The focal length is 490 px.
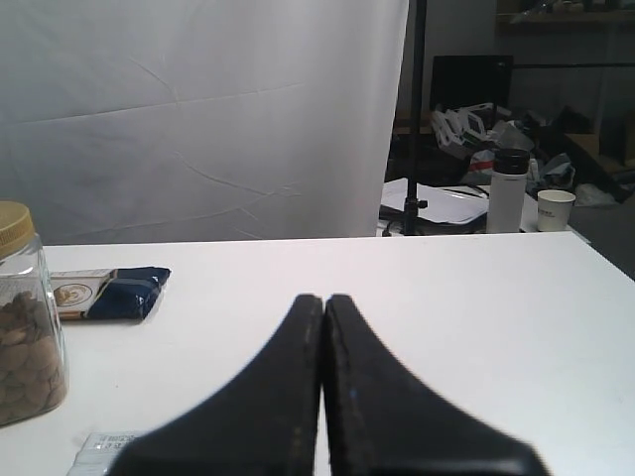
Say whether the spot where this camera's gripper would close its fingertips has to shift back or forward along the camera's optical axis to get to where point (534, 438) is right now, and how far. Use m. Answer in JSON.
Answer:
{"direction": "forward", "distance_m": 0.257}

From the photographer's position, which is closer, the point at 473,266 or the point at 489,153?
the point at 473,266

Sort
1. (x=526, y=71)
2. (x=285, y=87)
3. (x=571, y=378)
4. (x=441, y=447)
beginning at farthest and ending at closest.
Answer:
(x=526, y=71) > (x=285, y=87) > (x=571, y=378) > (x=441, y=447)

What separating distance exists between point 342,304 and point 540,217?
108.5 centimetres

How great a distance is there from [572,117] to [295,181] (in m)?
3.101

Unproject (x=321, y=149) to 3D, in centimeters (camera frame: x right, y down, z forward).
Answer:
(1.1, -14.5, 101.9)

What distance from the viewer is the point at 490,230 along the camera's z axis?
1.091m

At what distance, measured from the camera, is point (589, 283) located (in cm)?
59.5

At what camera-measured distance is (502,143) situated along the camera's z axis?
3.077 m

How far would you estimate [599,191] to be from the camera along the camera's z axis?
3.033m

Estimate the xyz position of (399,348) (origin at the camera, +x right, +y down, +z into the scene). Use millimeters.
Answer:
(81, 127, 479)

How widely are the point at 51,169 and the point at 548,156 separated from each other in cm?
290.3

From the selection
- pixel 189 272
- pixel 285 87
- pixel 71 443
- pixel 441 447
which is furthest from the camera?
pixel 285 87

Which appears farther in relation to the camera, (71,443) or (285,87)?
(285,87)

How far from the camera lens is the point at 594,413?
0.399m

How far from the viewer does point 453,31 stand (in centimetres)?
339.7

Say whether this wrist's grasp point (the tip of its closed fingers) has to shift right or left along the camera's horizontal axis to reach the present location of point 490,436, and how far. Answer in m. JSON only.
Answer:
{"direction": "right", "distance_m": 0.019}

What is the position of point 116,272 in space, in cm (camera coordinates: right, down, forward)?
(-23.8, 6.4, 58.5)

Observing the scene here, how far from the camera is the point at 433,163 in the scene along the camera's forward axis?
10.585 ft

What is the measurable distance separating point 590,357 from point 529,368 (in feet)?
0.212

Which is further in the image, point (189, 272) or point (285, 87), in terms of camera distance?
point (285, 87)

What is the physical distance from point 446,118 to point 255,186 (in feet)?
8.851

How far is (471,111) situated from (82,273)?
10.510ft

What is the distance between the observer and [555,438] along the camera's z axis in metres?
0.376

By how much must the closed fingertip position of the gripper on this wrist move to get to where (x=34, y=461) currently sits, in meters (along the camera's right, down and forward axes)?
(-0.211, 0.146, 0.244)

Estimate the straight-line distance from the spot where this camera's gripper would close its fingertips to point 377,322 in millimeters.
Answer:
413

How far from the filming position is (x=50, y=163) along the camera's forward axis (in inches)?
40.28
